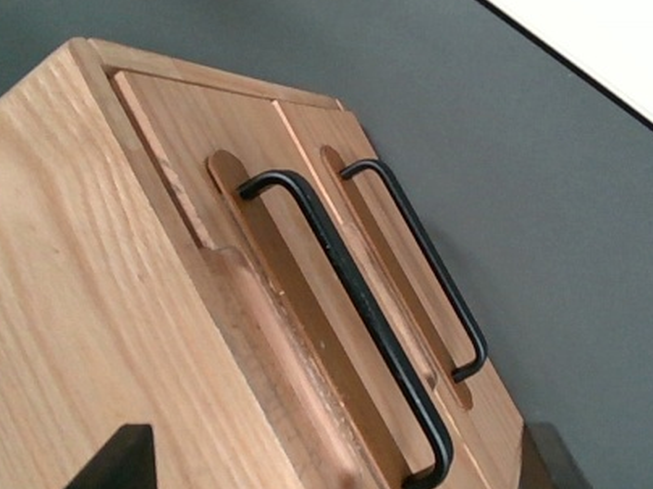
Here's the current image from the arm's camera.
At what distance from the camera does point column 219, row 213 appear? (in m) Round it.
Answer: 0.28 m
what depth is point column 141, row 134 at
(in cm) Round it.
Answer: 27 cm
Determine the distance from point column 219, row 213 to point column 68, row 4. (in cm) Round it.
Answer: 48 cm
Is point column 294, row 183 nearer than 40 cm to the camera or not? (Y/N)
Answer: Y
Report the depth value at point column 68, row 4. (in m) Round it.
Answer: 0.65 m
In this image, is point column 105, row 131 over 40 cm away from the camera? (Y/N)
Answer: N
